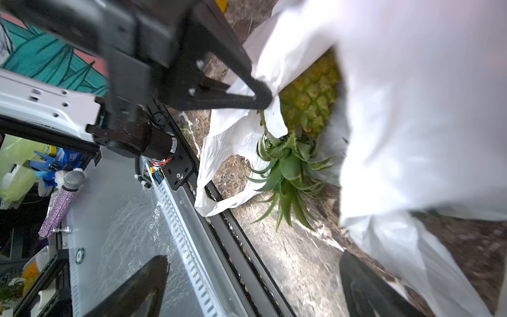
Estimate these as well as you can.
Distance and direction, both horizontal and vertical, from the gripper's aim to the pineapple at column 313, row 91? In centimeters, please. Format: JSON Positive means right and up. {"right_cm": 6.0, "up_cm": 6.9}
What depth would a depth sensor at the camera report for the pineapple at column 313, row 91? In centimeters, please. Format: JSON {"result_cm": 17.6}
